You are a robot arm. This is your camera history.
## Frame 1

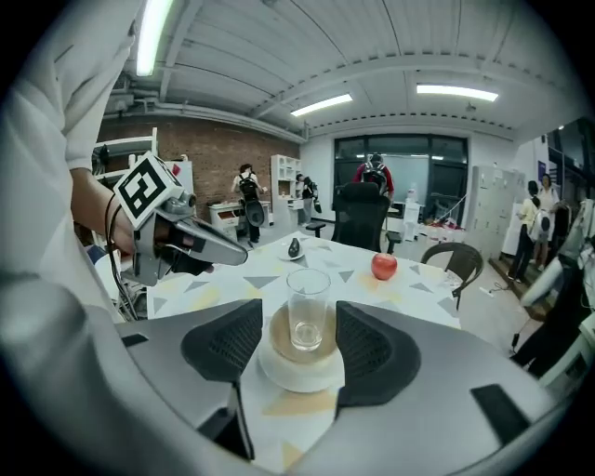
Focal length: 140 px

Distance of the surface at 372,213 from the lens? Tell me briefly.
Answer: The surface at 372,213 sits about 1.15 m away.
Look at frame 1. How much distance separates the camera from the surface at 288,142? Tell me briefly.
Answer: 3.89 m.
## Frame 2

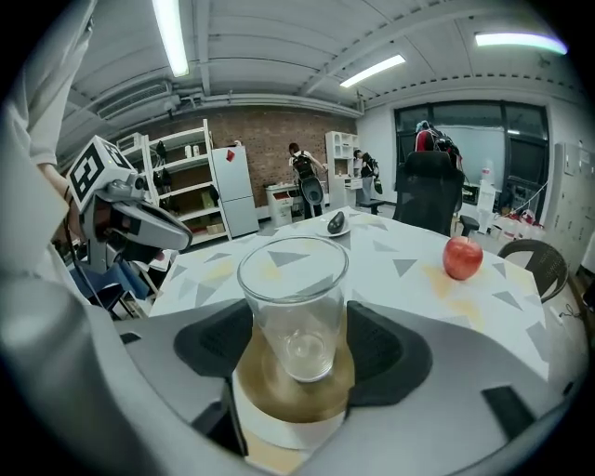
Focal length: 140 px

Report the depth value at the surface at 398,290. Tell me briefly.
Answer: I'd say 0.19 m.
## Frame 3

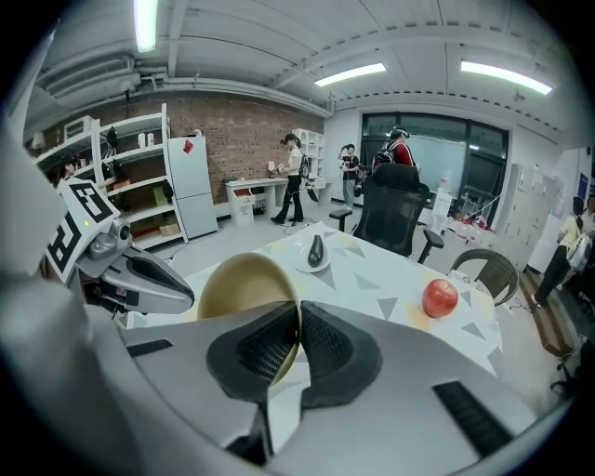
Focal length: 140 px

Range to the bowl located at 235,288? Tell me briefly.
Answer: 0.14 m from the camera.
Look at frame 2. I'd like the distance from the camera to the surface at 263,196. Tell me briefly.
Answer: That's 2.98 m.
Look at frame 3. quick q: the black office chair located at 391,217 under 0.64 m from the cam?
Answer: No.
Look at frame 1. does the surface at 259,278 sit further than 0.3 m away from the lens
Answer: Yes.
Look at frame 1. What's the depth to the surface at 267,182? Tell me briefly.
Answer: I'd say 3.61 m.
